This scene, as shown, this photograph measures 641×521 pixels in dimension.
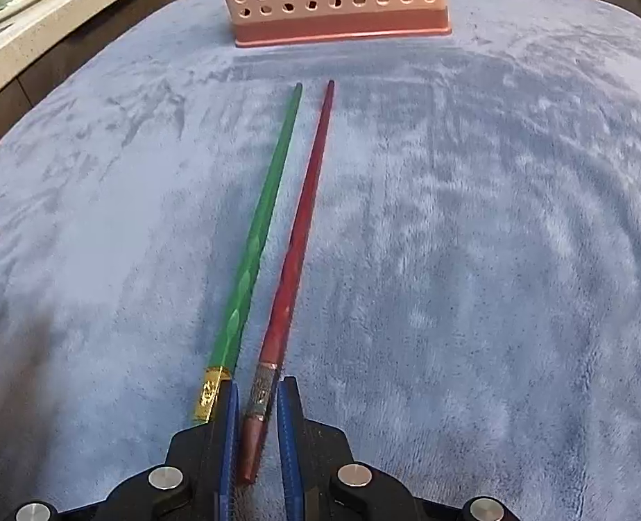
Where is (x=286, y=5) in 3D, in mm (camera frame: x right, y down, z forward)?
(-20, -207, 304)

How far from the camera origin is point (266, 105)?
0.26 metres

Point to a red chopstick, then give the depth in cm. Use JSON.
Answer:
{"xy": [295, 252], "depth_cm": 17.1}

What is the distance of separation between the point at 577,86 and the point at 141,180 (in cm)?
29.1

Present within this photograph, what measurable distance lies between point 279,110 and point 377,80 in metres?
0.07

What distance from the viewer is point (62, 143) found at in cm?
27.3

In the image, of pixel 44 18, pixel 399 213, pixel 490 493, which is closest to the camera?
pixel 490 493

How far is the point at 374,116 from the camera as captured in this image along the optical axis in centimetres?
23.2

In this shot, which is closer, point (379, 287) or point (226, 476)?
point (226, 476)

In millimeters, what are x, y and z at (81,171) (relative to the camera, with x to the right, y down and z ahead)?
(-151, -60, 241)

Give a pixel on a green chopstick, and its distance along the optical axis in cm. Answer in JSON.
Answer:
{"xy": [256, 245], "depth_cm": 17.5}

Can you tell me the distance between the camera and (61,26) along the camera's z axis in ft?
1.33

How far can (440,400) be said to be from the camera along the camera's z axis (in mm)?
128

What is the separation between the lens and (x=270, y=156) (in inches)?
8.62

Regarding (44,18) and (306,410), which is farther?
(44,18)

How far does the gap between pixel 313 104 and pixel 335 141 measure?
0.144ft

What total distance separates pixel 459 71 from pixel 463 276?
0.565ft

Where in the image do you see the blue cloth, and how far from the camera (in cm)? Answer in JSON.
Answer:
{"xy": [494, 237], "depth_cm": 16.7}

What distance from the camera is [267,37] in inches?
12.84

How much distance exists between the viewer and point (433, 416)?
0.12 m
